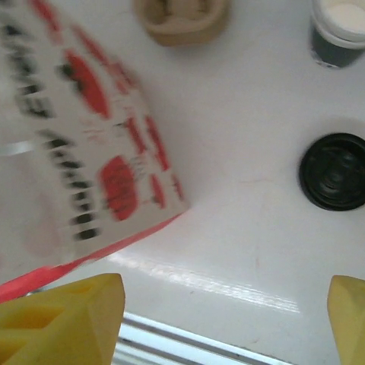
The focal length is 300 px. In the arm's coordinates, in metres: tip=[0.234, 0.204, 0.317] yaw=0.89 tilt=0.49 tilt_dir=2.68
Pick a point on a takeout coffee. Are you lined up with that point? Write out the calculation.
Takeout coffee: at (346, 27)
Spot straight below the gripper: (252, 210)
Error right in the image ≈ 0.083 m
Error up in the image ≈ 0.168 m
Image right, in the arm's axes = (cos(yaw), sin(yaw)) = (cos(0.89), sin(0.89)) = (0.629, 0.777)
Image up, in the arm's axes = (-sin(yaw), cos(yaw)) = (-0.777, 0.629)
Move = error right × image right + error up × image up = 0.083 × (0.629, 0.777) + 0.168 × (-0.777, 0.629) = (-0.078, 0.170) m
Goal = tip + move = (0.234, 0.204) + (-0.078, 0.170) = (0.156, 0.374) m
Length of the move = √((-0.078)² + 0.170²) = 0.187 m
Lined up (within 0.02 m)? 0.187 ≥ 0.02, so no
